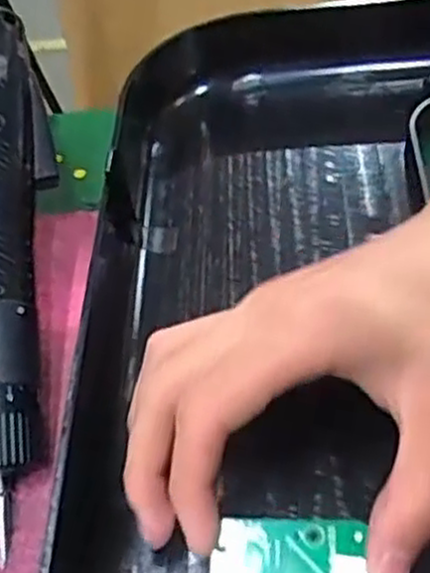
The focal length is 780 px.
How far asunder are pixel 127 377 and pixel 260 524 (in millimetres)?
96

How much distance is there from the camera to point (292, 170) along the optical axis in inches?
15.16

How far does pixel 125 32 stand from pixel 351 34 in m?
0.215

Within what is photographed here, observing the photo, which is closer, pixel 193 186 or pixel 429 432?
pixel 429 432

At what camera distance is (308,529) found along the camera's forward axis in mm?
241

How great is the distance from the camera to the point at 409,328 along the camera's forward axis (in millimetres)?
232

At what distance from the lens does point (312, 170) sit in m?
0.384

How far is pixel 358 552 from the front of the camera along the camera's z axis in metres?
0.237

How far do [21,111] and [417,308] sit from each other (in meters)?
0.186

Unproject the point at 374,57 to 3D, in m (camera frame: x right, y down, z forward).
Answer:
(0.084, -0.120, 0.414)

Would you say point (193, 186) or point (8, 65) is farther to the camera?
point (193, 186)

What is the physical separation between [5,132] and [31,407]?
11.2 cm

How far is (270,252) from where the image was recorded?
357 millimetres

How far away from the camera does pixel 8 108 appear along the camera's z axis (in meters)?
0.320

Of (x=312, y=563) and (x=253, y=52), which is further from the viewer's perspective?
(x=253, y=52)

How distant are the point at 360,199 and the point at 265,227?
46mm

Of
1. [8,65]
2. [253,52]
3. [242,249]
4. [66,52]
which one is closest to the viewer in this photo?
[8,65]

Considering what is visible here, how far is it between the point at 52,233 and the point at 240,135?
111 millimetres

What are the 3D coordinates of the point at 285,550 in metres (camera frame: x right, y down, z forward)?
(0.021, 0.080, 0.238)

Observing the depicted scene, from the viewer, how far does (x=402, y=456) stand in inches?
9.15

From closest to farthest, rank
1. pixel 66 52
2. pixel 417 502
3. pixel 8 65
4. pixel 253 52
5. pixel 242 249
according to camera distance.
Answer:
1. pixel 417 502
2. pixel 8 65
3. pixel 242 249
4. pixel 253 52
5. pixel 66 52

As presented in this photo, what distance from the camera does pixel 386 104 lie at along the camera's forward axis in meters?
0.420

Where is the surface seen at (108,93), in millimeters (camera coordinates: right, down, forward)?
(-82, -149, 602)
